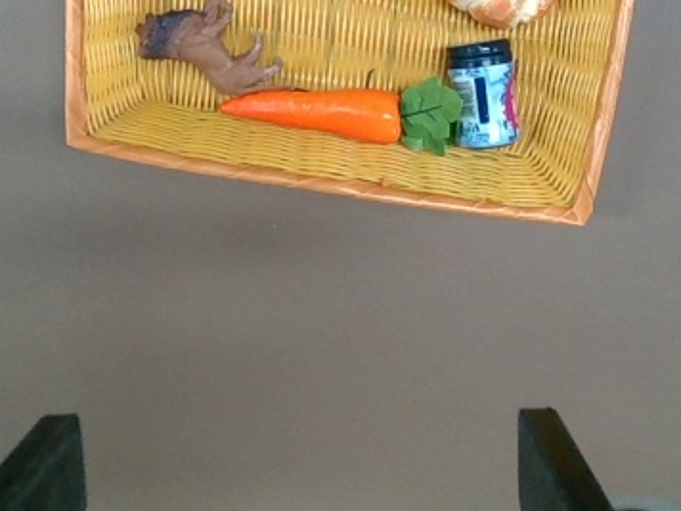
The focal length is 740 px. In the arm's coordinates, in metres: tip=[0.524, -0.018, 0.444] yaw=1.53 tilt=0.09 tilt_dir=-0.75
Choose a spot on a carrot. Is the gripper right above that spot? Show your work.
Carrot: pixel (362, 115)
Where the gripper would land: (364, 133)
Offset right in the picture ≈ -0.001 m
Offset up in the picture ≈ 0.013 m
Picture right, in the arm's axes = (cos(yaw), sin(yaw)) = (cos(1.53), sin(1.53)) = (0.041, 0.999)
Picture up, in the arm's axes = (-sin(yaw), cos(yaw)) = (-0.999, 0.041)
Move = offset right · picture right + offset up · picture up = -0.001 · (0.041, 0.999) + 0.013 · (-0.999, 0.041) = (-0.013, 0.000) m
Goal = tip + move = (0.524, -0.018) + (-0.013, 0.000) = (0.511, -0.018) m
Length of the move = √((-0.013)² + 0.000²) = 0.013 m
Lined up (within 0.02 m)? 0.013 < 0.02, so yes
